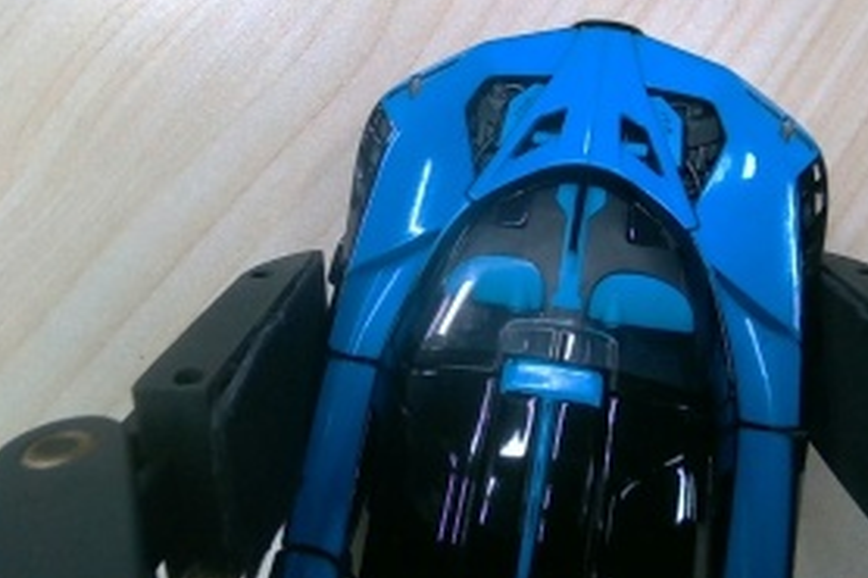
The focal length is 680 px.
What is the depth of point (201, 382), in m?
0.062
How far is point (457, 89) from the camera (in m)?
0.088
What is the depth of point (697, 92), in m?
0.087
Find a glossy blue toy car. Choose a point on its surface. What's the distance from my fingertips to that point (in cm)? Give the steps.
Where the fingertips would meet: at (548, 295), depth: about 11.4 cm
Glossy blue toy car: at (557, 448), depth: about 7.3 cm
Ahead = object depth - fingertip depth = 7.3 - 11.4 = -4.1 cm
Right of the fingertips: about -0.2 cm
Down from the fingertips: about 1.4 cm
Straight-line distance = sqrt(ahead^2 + right^2 + down^2) = sqrt((-4.1)^2 + (-0.2)^2 + 1.4^2) = 4.3 cm
